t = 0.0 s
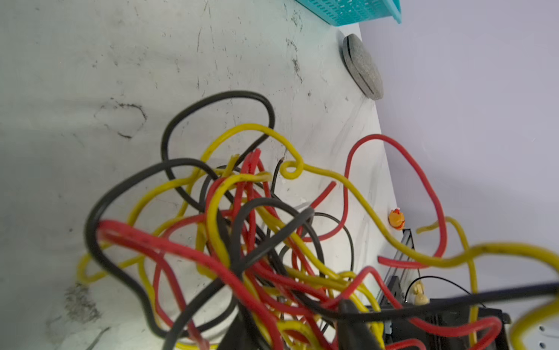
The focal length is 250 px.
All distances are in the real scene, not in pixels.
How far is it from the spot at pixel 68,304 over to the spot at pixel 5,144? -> 65 millimeters.
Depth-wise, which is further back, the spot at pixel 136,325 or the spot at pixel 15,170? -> The spot at pixel 136,325.
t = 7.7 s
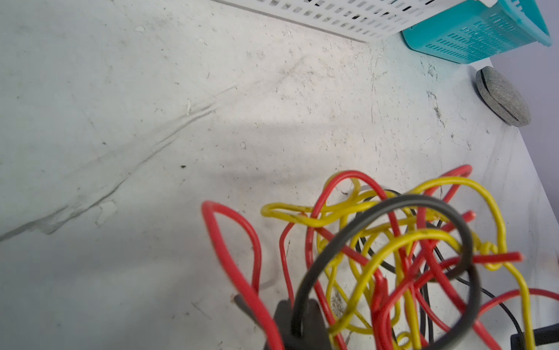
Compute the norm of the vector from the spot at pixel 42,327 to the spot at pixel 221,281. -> 66 millimeters.
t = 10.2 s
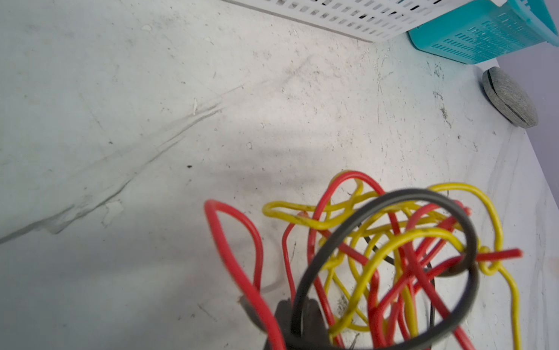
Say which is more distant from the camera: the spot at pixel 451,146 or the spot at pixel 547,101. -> The spot at pixel 547,101.
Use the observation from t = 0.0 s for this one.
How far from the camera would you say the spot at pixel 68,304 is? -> 115 millimeters.
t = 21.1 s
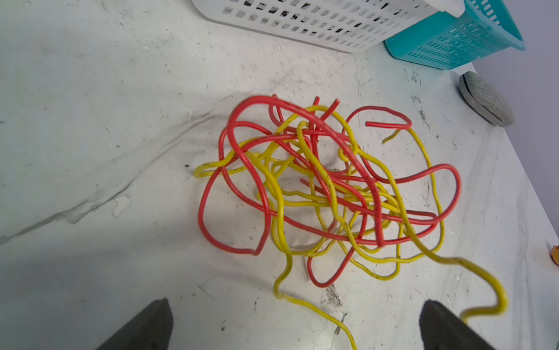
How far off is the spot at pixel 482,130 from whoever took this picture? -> 448 millimeters.
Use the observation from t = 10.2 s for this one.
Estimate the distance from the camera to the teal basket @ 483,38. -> 300 millimeters.
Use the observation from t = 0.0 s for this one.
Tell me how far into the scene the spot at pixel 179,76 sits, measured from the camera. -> 176 millimeters.
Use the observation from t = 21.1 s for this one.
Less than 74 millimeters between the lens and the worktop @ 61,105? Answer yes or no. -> No.
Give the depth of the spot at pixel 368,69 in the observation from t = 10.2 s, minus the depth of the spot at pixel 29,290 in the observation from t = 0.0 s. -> 145 millimeters.
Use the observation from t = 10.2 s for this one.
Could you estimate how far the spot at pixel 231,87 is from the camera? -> 166 millimeters.
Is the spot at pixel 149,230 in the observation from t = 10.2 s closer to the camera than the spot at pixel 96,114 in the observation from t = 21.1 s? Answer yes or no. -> Yes.
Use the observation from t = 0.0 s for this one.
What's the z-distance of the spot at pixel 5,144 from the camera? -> 108 millimeters.
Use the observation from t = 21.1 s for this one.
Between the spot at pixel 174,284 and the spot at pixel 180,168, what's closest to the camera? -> The spot at pixel 174,284.
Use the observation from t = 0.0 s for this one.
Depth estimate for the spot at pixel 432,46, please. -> 562 millimeters.
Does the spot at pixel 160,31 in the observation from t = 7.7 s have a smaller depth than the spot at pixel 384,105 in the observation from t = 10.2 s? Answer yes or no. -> Yes.
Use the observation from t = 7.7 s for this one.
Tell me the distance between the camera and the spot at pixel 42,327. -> 101 millimeters.
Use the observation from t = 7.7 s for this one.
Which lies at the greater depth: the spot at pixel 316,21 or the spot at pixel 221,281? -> The spot at pixel 316,21.
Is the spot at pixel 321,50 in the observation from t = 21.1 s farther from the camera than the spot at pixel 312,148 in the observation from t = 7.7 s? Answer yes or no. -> Yes.
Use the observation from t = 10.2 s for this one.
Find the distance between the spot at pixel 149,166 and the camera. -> 131 millimeters.
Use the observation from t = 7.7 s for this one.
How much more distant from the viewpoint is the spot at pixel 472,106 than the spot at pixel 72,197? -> 275 millimeters.
